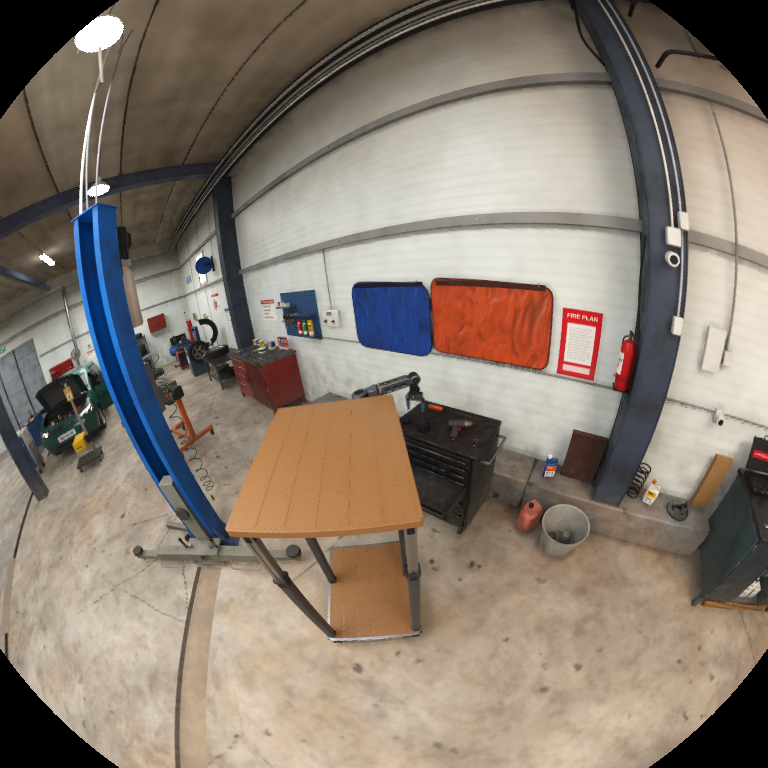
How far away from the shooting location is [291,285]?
3.596 meters

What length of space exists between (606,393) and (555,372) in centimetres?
44.2

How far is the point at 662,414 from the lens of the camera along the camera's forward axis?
131.7cm

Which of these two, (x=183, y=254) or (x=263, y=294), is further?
(x=183, y=254)

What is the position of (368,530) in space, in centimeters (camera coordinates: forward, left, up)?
(67.3, 4.1, -38.7)

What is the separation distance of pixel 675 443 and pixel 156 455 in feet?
13.079

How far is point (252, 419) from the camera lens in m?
4.055

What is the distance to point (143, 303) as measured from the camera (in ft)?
23.799

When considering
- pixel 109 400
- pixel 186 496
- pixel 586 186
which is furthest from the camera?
pixel 109 400

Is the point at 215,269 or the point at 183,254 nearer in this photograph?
the point at 215,269

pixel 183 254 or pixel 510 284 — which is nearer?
pixel 510 284

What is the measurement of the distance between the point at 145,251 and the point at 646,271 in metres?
12.369

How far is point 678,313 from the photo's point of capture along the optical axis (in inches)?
34.64

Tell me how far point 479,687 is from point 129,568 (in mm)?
3065

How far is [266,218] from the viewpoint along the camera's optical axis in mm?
3422

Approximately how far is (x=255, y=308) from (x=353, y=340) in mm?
2571

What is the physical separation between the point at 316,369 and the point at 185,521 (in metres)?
2.702

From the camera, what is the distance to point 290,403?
444.2 cm

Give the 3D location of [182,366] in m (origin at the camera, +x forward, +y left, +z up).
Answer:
(7.170, 6.261, 0.544)

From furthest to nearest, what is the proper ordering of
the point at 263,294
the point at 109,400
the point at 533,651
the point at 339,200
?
the point at 109,400, the point at 263,294, the point at 339,200, the point at 533,651

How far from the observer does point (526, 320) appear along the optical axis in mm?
1840

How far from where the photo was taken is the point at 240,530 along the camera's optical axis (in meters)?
0.658

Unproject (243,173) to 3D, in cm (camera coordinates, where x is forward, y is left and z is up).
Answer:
(340.5, 238.5, 357.3)
